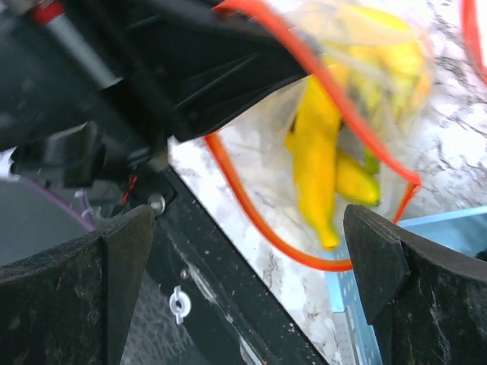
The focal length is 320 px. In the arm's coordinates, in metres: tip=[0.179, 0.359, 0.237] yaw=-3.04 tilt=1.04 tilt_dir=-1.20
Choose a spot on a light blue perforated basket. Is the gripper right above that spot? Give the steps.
Light blue perforated basket: at (466, 231)
Going straight down, the gripper lands at: (316, 207)
Offset right in the image ~ 0.122 m
Offset up in the image ~ -0.024 m
Image right, in the arm's axes = (cos(yaw), sin(yaw)) = (cos(-3.04), sin(-3.04)) = (-0.995, -0.101)
Image up, in the arm's axes = (-sin(yaw), cos(yaw)) = (0.101, -0.995)
Move = offset right * image right + offset up * image up = 0.122 * (-0.995, -0.101) + (-0.024) * (0.101, -0.995) = (-0.124, 0.012) m
Target = tip + move = (0.179, 0.359) + (-0.124, 0.012) = (0.055, 0.371) m
Length of the move = sqrt((-0.124)**2 + 0.012**2) = 0.125 m
Lined up (within 0.02 m)? 0.125 >= 0.02, so no
